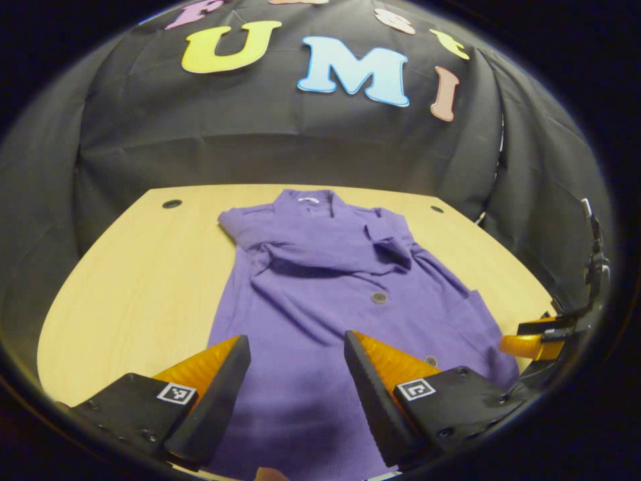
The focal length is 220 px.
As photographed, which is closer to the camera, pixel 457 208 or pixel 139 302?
pixel 139 302

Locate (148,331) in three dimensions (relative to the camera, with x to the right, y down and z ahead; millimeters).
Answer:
(-216, 134, 183)

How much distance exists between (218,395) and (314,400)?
0.474ft

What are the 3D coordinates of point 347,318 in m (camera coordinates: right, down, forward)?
(0.036, 0.110, 0.248)

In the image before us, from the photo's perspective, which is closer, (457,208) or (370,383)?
(370,383)

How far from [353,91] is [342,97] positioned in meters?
0.04

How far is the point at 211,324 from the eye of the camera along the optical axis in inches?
8.75

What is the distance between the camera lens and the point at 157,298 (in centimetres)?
23.1

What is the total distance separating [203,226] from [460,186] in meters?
0.89

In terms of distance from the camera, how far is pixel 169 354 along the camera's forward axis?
168 mm

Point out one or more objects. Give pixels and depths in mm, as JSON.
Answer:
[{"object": "purple buttoned garment", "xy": [328, 294], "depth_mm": 283}, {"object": "wooden table", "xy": [149, 281], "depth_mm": 253}]

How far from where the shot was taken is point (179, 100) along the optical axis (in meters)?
0.45

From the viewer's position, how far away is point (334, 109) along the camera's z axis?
22.20 inches

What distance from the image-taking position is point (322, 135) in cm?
63.0

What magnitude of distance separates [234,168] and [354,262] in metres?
0.58

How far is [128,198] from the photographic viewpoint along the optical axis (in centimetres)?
61.0

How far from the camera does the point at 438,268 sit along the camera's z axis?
0.35 m

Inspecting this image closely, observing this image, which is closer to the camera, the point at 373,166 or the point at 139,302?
the point at 139,302
